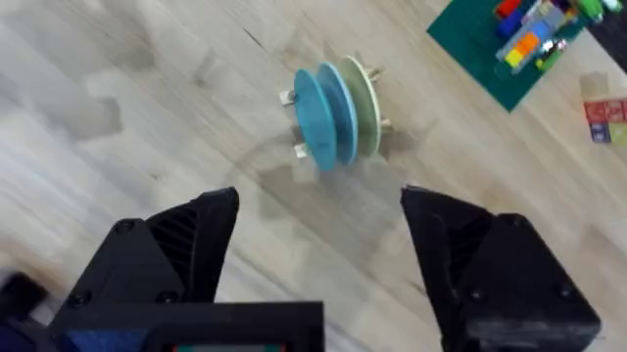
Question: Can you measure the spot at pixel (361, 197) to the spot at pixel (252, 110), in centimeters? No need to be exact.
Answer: The estimated distance from the spot at pixel (252, 110) to the spot at pixel (361, 197) is 18 cm.

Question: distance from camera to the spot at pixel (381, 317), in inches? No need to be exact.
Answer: The spot at pixel (381, 317) has a depth from the camera of 20 in.

